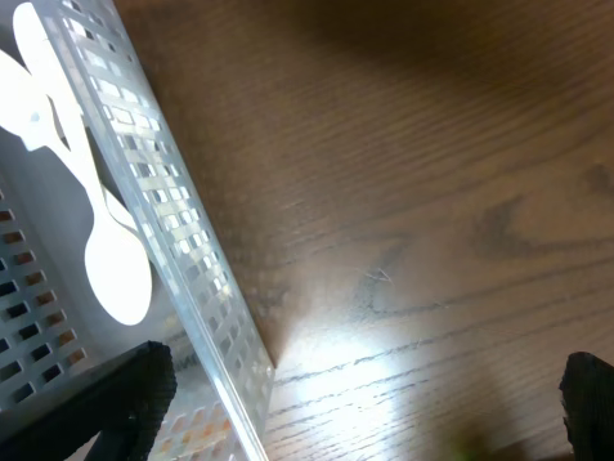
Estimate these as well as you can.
To grab the spoon located at (0, 85), do I steer left or right? Answer in a sentence.
=> In this image, the spoon located at (0, 85) sits on the gripper's left.
How much more forward travel do the fingers need to be level with the spoon located at (0, 85)? No need to be exact. Answer in a sentence.
=> Moving straight along its axis, the tool tip reaches the level of the spoon located at (0, 85) after 0.17 m.
